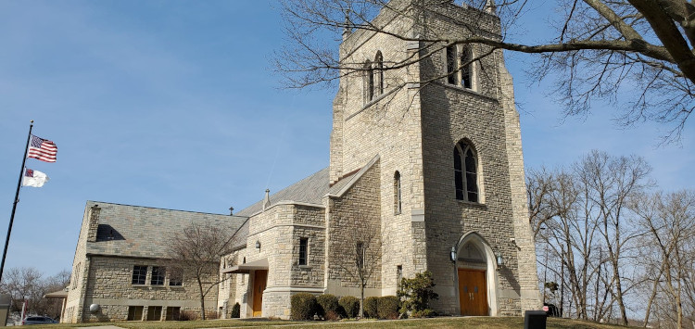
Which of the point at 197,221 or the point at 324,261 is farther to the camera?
the point at 197,221

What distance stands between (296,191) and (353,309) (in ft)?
49.0

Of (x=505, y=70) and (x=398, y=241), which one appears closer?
(x=398, y=241)

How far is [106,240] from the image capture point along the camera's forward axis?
3081 cm

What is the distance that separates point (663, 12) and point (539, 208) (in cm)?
2964

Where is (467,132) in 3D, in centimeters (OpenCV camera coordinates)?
(537, -145, 2414)

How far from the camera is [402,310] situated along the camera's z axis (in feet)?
64.8

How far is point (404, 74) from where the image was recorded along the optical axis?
2361 cm

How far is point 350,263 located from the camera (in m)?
22.6

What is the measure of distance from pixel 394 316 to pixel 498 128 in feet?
34.6

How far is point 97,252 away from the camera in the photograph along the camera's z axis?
97.1 ft

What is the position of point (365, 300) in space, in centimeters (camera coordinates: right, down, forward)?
(71, 536, 2125)

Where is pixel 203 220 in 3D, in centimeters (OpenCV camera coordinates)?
(-995, 384, 3728)

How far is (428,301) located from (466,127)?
819cm

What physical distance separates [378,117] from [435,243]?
6.74m

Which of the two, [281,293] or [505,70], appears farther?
[505,70]

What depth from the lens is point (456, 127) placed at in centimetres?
2380

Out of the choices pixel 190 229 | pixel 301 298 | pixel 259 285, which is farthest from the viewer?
pixel 190 229

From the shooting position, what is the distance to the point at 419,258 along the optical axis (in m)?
20.5

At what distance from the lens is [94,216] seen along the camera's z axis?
30828 millimetres

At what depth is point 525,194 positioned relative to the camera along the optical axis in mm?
24516

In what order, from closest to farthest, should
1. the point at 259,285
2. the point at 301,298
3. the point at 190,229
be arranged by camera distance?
the point at 301,298 < the point at 259,285 < the point at 190,229

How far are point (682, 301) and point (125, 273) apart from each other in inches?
1688
